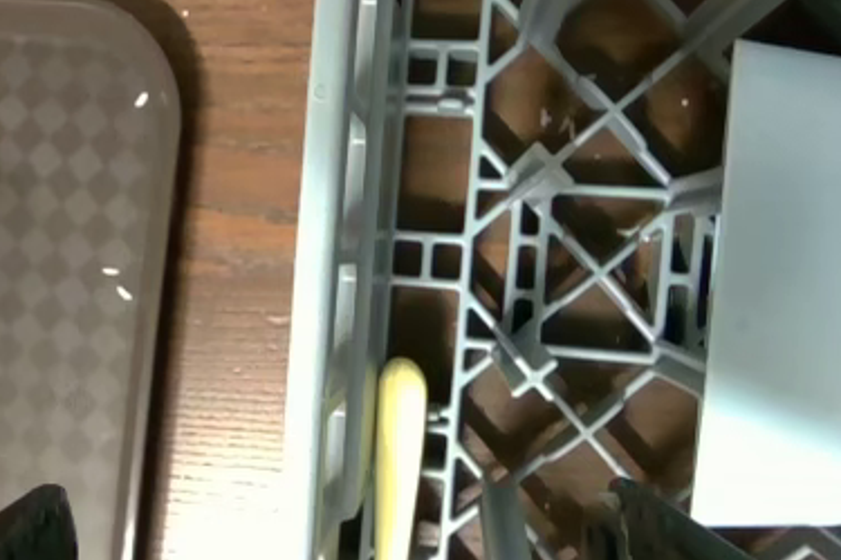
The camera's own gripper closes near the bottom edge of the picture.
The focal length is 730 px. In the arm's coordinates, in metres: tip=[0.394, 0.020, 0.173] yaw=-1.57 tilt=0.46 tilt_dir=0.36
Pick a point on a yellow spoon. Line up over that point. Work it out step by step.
Yellow spoon: at (402, 381)
Going straight down, the gripper lands at: (402, 385)
Offset right in the image ≈ 0.000 m
Offset up in the image ≈ 0.001 m
Image right, in the arm's axes = (cos(yaw), sin(yaw)) = (cos(-1.57), sin(-1.57)) = (0.001, -1.000)
Image up, in the arm's axes = (-sin(yaw), cos(yaw)) = (1.000, 0.001)
Move = offset right * image right + offset up * image up = 0.000 * (0.001, -1.000) + 0.001 * (1.000, 0.001) = (0.001, 0.000) m
Goal = tip + move = (0.394, 0.020) + (0.001, 0.000) = (0.395, 0.020) m
Distance to move = sqrt(0.001^2 + 0.000^2) = 0.001 m
Lined up to begin with (within 0.02 m)? 0.001 < 0.02, so yes
